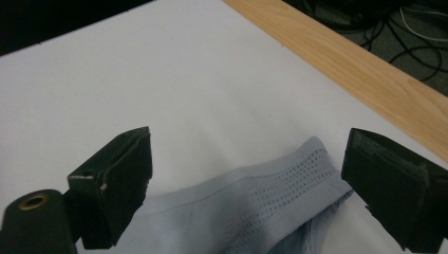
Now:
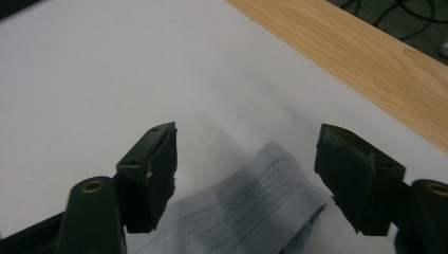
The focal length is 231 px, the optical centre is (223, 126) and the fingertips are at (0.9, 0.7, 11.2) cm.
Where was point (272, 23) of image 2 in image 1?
[297, 50]
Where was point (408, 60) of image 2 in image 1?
[411, 89]
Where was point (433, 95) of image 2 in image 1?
[433, 118]
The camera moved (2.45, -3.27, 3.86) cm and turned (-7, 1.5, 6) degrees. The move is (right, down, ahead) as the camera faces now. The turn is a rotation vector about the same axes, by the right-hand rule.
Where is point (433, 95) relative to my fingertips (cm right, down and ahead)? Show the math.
In image 1: (433, 118)
Lens distortion: small
Corrected for the turn = (433, 118) rotated by (7, -1.5, -6) degrees = (422, 68)
Shift in y = 68 - 95 = -27 px
Pixels from centre = 68 - 126 = -58 px
Depth = (focal length * move down - pixels from centre * move ahead) / shift = (231 * (-3.27) - (-58) * 3.86) / (-27) = (-755.37 - (-223.88)) / (-27) = -531.49 / (-27) = 19.7 cm
Right of the camera ≈ 18.1 cm
Down from the camera ≈ -2.7 cm
Offset = (right, down, depth) - fingertips = (18.1, -2.7, 19.7) - (0.9, 0.7, 11.2) = (17.2, -3.4, 8.5) cm
Between the fingers? no
